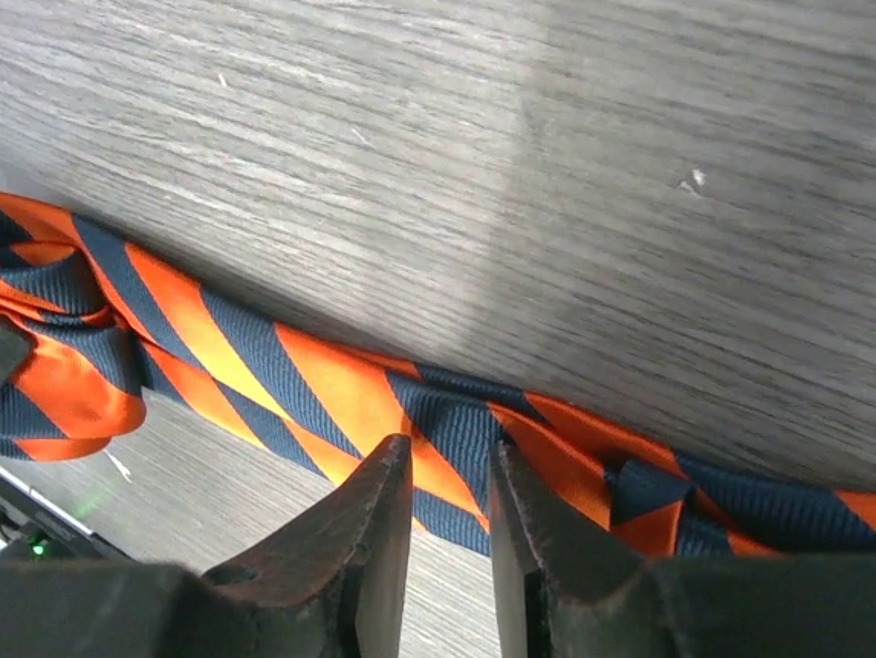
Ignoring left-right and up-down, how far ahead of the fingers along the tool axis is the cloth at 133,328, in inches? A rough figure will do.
2 in more.
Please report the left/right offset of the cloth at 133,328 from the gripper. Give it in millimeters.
For the cloth at 133,328: 94 mm to the left.
